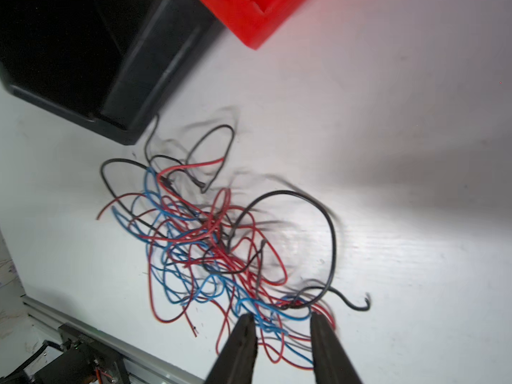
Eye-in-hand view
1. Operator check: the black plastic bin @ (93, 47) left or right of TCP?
The answer is left.
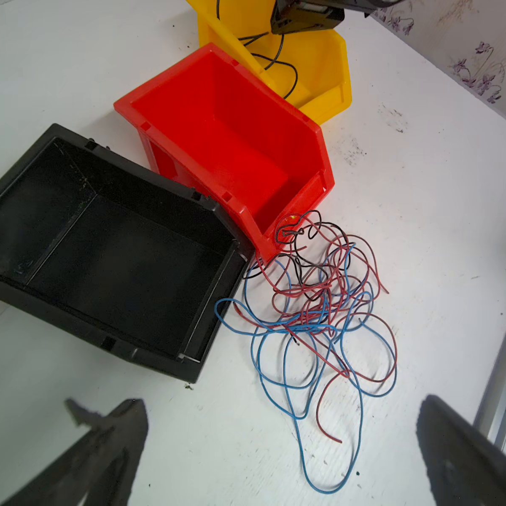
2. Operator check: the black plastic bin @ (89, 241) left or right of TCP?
The answer is left.
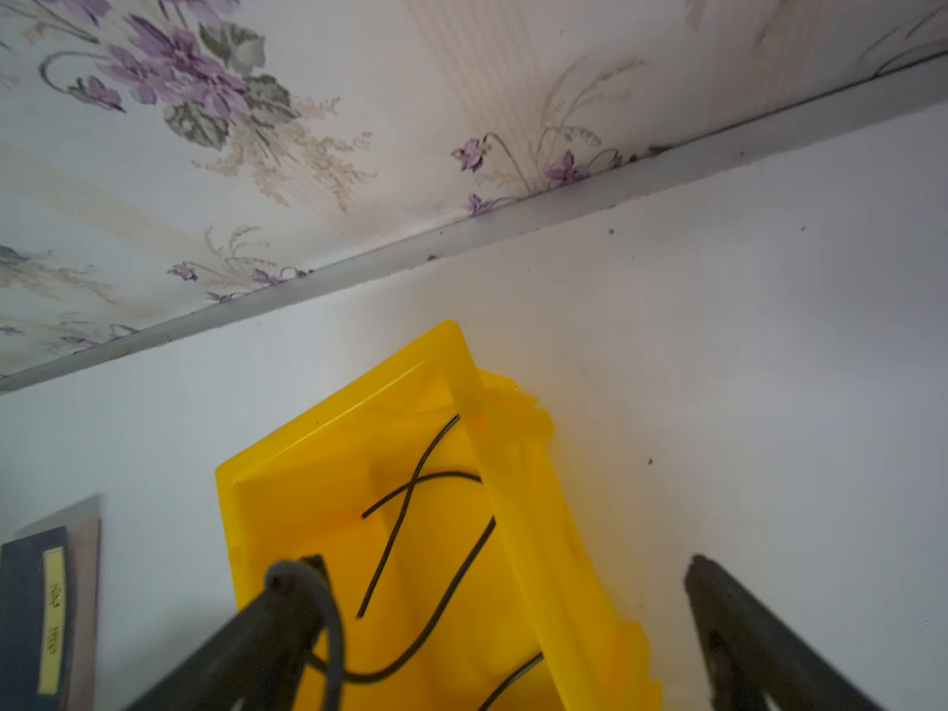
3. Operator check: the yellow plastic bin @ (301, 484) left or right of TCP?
The answer is left.
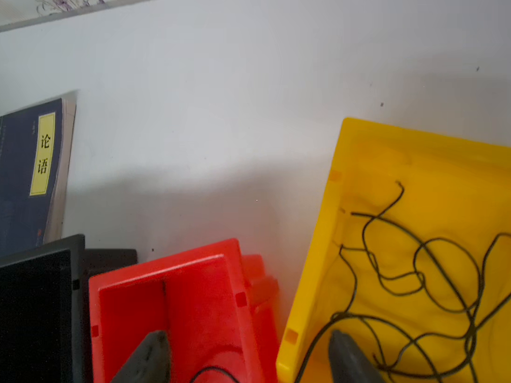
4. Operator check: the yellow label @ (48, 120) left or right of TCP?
The answer is left.
